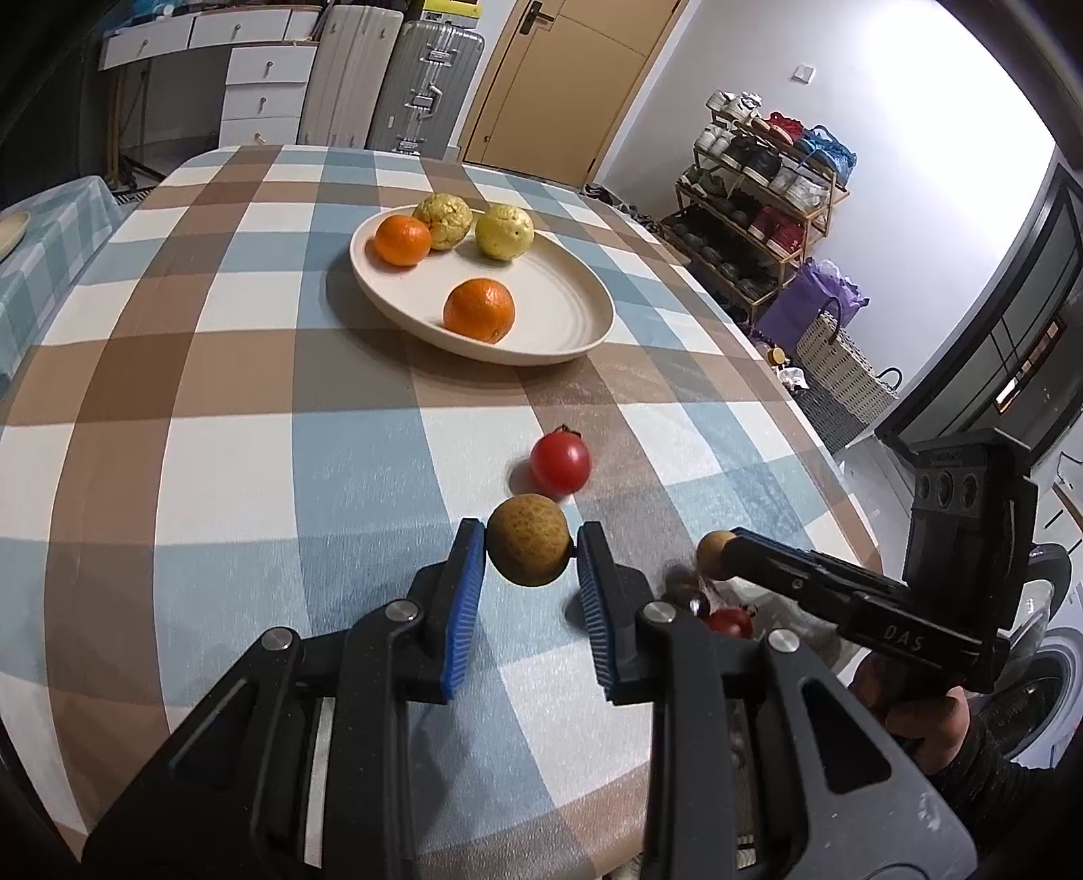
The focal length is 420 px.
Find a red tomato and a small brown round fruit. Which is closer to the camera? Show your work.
Red tomato: pixel (560, 462), depth ~ 19.1 cm
Small brown round fruit: pixel (528, 549), depth ~ 11.7 cm
Compare the depths: 11.7 < 19.1
Closer: small brown round fruit
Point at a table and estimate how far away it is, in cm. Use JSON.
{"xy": [204, 407], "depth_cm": 15.7}
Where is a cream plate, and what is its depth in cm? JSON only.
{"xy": [576, 319], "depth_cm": 32.0}
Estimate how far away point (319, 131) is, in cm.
120.1
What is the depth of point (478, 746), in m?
0.118
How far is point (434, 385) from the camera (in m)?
0.225
